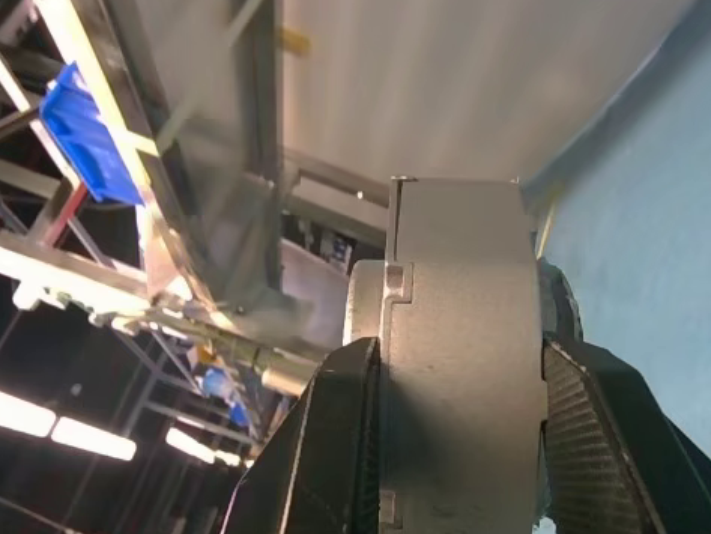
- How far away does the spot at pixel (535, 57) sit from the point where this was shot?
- The depth is 851 mm.
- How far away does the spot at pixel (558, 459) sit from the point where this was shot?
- The depth is 83 mm.
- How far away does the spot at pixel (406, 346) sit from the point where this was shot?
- The depth is 94 mm.
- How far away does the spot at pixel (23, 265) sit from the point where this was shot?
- The depth is 978 mm.
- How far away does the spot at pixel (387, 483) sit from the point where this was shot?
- The depth is 92 mm.
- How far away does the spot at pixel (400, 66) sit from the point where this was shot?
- The depth is 879 mm.
